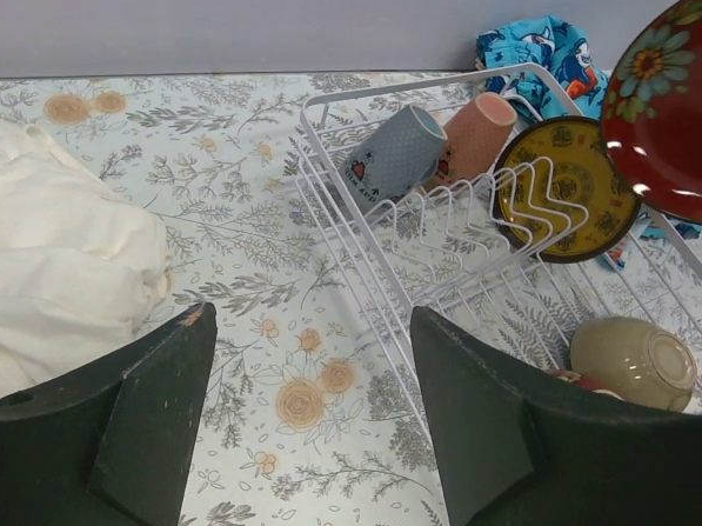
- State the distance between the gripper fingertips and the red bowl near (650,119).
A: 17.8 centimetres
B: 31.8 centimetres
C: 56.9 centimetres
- B
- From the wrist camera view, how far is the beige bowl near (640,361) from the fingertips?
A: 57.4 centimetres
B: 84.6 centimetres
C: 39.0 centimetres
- C
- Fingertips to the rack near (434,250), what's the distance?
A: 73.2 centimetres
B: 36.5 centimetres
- B
